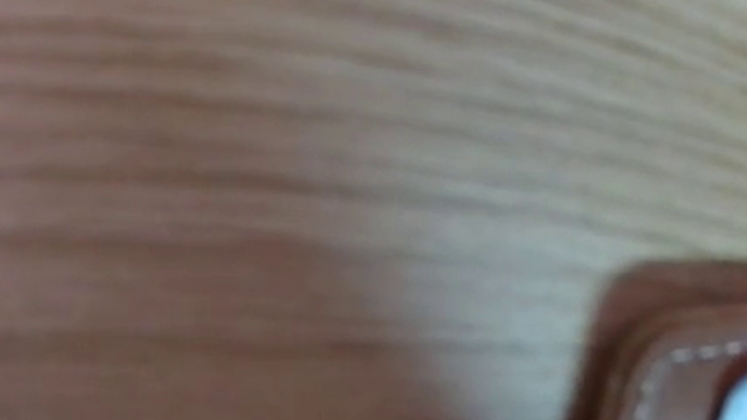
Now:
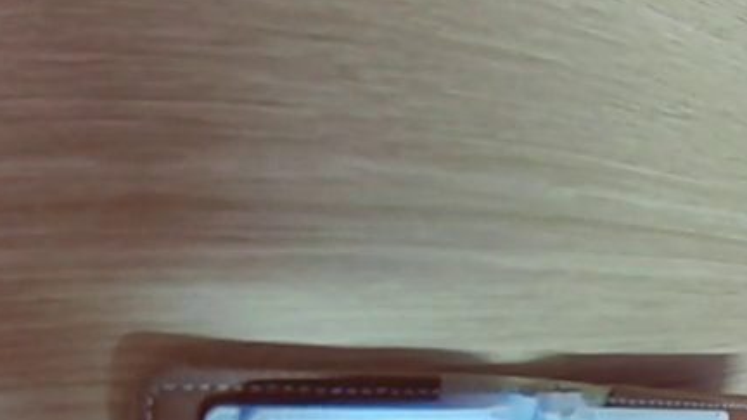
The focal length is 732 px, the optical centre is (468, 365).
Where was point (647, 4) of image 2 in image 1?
out of view
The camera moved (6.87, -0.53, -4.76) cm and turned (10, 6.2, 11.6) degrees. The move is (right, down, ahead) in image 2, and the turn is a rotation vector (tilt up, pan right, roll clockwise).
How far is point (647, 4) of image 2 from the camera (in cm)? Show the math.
Match in image 1: out of view, so can't triangulate
Depth by eye ≈ 13.9 cm
